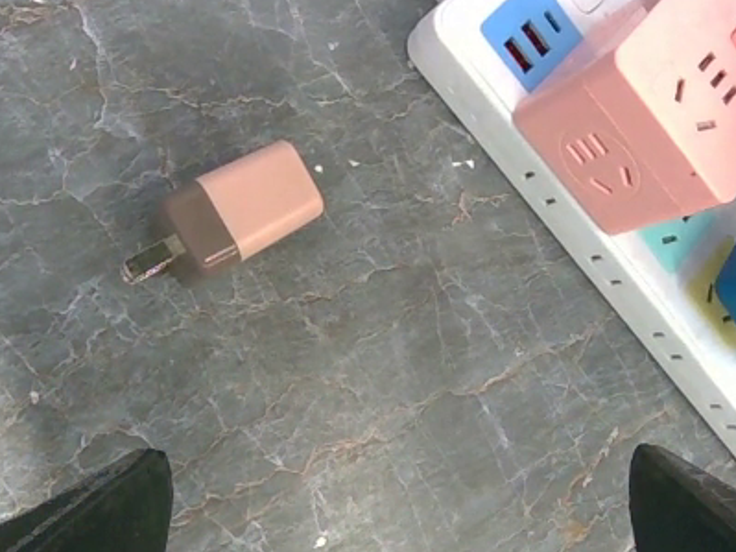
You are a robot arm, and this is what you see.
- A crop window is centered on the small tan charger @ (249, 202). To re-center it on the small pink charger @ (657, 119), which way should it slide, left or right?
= right
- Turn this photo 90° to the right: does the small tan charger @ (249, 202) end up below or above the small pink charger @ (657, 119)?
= above
